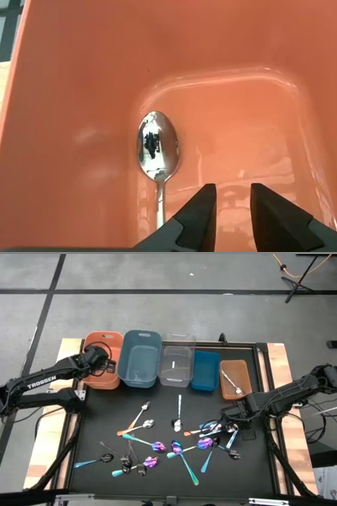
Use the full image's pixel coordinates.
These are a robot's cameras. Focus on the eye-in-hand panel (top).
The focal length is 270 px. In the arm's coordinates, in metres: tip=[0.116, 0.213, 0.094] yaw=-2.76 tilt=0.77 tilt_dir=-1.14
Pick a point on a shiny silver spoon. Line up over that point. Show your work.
Shiny silver spoon: pixel (158, 149)
Where the gripper would land: (227, 226)
Offset right in the picture ≈ -0.051 m
Offset up in the picture ≈ 0.054 m
Picture right, in the arm's axes = (cos(yaw), sin(yaw)) = (cos(-2.76), sin(-2.76)) = (-0.928, -0.372)
Picture up, in the arm's axes = (-sin(yaw), cos(yaw)) = (0.372, -0.928)
Move = offset right × picture right + offset up × picture up = -0.051 × (-0.928, -0.372) + 0.054 × (0.372, -0.928) = (0.067, -0.031) m
Target = tip + move = (0.116, 0.213) + (0.067, -0.031) = (0.183, 0.182) m
Length of the move = √(0.067² + (-0.031)²) = 0.074 m
Lined up before the move (within 0.02 m)? 0.074 ≥ 0.02, so no
